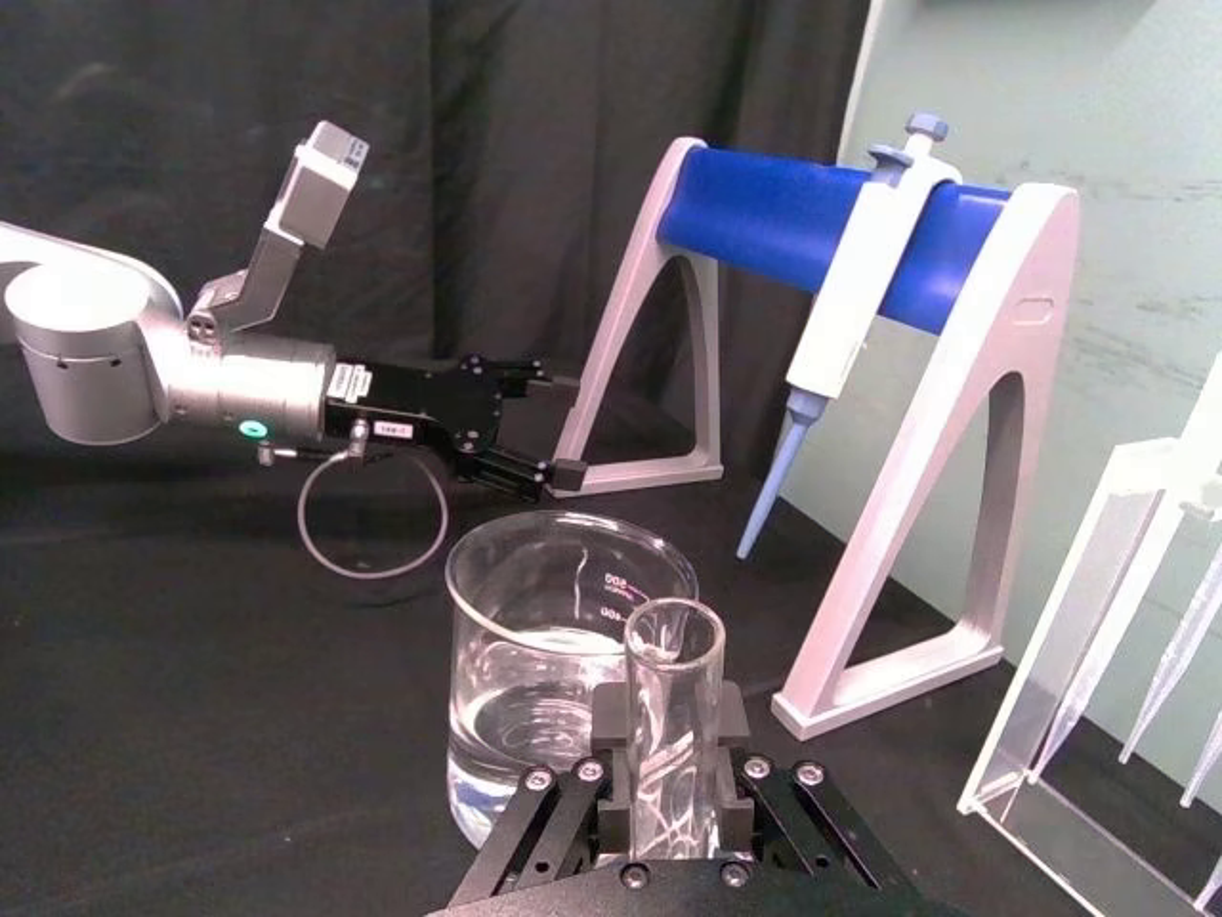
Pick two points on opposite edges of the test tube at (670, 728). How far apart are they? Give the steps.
Physical span ≈ 1.6 cm
Endpoints: (631, 728), (716, 728)
Apparent span = 716 − 631 = 85 px
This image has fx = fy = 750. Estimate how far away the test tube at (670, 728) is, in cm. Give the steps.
Distance from the camera = focal length × physical span / apparent span = 750 × 1.6 / 85 = 14.1 cm
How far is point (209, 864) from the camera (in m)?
0.289
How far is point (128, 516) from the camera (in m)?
0.500
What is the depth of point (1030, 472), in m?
0.401
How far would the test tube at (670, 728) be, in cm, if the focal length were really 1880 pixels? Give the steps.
Distance from the camera = focal length × physical span / apparent span = 1880 × 1.6 / 85 = 35.4 cm
